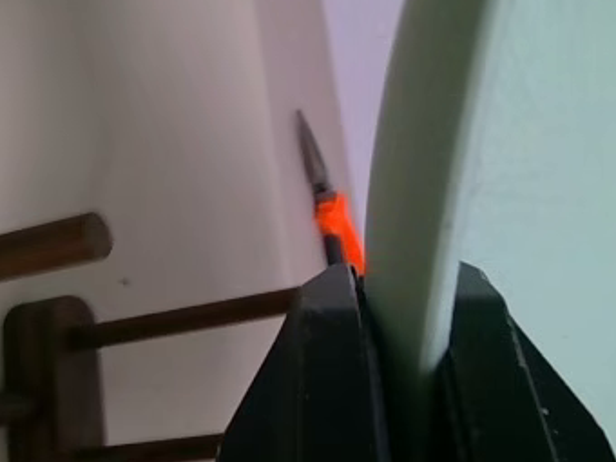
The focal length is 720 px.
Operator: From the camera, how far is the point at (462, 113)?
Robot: 6.7 centimeters
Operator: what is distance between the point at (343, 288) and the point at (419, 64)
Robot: 2.5 centimeters
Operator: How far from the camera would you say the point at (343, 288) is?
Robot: 7.9 centimeters
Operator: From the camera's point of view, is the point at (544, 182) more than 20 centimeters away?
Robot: no
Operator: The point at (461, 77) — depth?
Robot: 6.7 centimeters
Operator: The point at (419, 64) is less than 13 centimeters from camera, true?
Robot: yes
